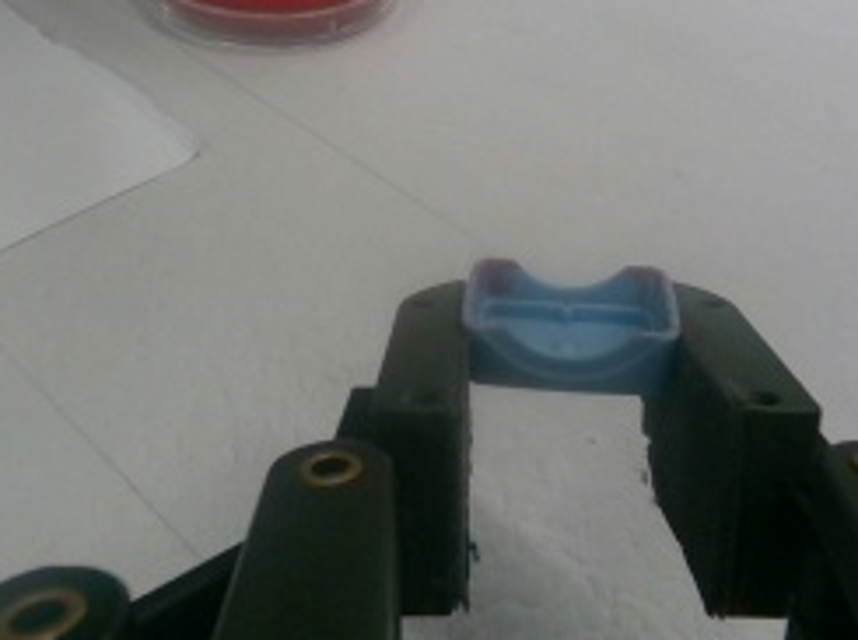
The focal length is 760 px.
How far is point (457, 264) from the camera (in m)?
0.179
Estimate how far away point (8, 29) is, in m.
0.221
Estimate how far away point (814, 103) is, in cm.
24.3
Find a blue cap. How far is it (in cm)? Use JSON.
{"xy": [565, 323], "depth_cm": 8.3}
